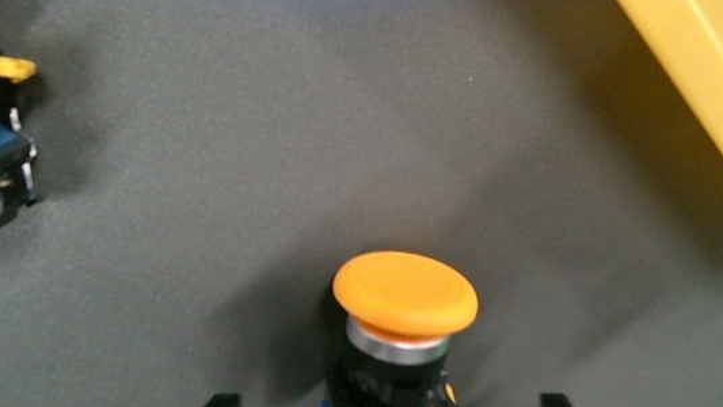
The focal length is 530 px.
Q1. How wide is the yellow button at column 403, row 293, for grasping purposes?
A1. Around 1.5 in, I'd say.

